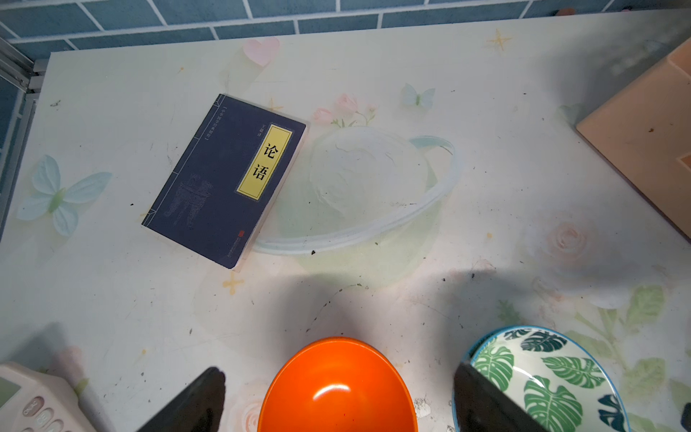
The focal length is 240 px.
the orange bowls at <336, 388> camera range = 9.0 inches
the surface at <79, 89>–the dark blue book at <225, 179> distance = 10.3 inches
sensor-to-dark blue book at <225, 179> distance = 11.3 inches
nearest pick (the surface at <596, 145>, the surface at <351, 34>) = the surface at <596, 145>
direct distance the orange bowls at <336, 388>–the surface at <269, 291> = 4.4 inches
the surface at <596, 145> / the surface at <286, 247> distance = 15.0 inches
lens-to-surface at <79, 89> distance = 13.2 inches
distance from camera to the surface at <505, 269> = 10.4 inches
